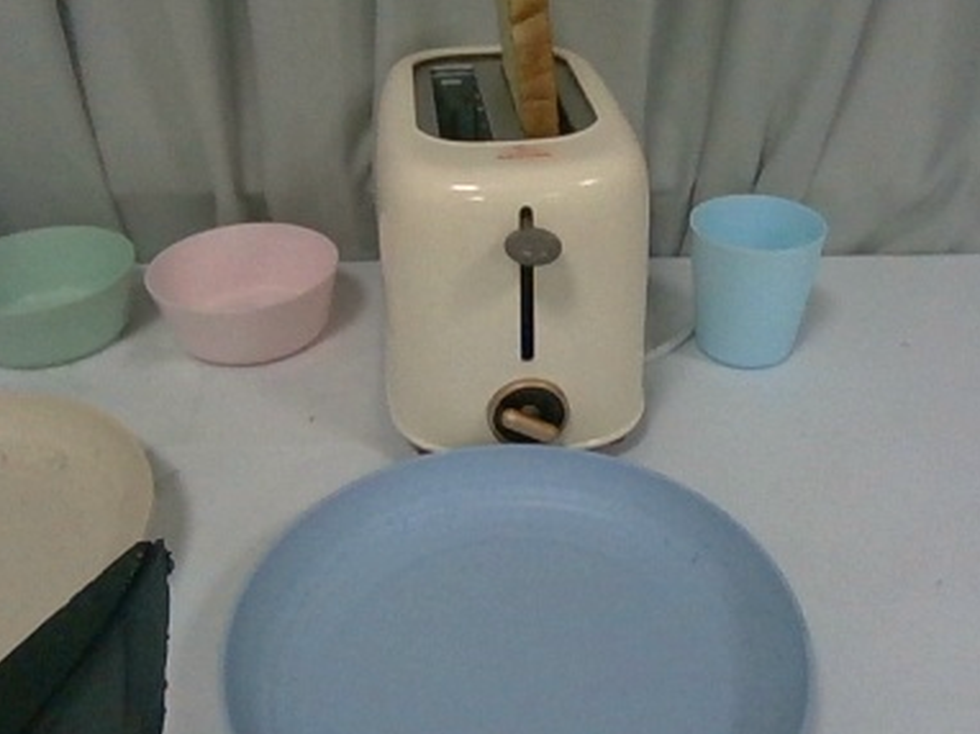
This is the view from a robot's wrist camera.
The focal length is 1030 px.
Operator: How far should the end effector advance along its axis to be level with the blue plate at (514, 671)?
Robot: Approx. 20.7 centimeters.
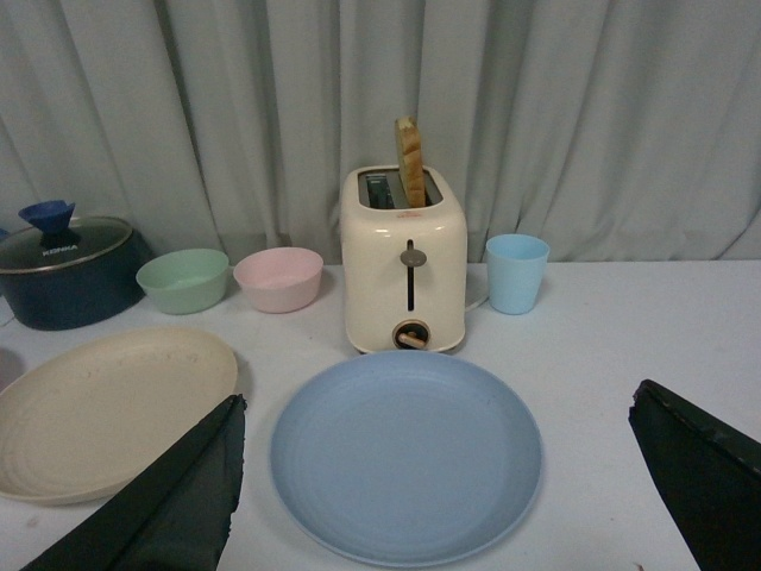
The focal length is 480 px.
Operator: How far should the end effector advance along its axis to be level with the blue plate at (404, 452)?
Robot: Approx. 21.0 centimeters.
